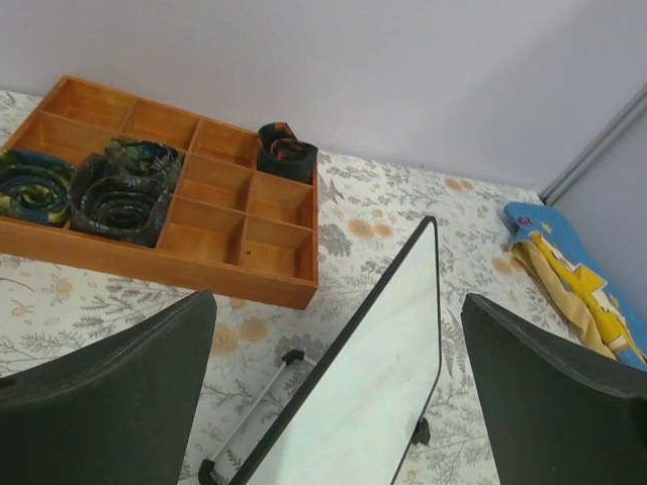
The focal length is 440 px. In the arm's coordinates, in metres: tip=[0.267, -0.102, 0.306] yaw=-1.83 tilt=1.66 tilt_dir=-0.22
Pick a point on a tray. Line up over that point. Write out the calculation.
Tray: at (236, 250)
Spot straight below the gripper: (265, 422)
Offset right in the picture ≈ -0.030 m
Offset up in the picture ≈ 0.273 m
Picture right, in the arm's axes = (cos(yaw), sin(yaw)) = (cos(-1.83), sin(-1.83)) = (-0.256, -0.967)
Picture up, in the arm's axes = (-sin(yaw), cos(yaw)) = (0.967, -0.256)
Move = offset right · picture right + offset up · picture up = -0.030 · (-0.256, -0.967) + 0.273 · (0.967, -0.256) = (0.272, -0.041) m
New position = tip + move = (0.267, -0.102) + (0.272, -0.041) = (0.539, -0.143) m
Distance to move = √(0.272² + (-0.041)²) = 0.275 m
Lined up before moving (within 0.02 m)? 0.275 ≥ 0.02, so no
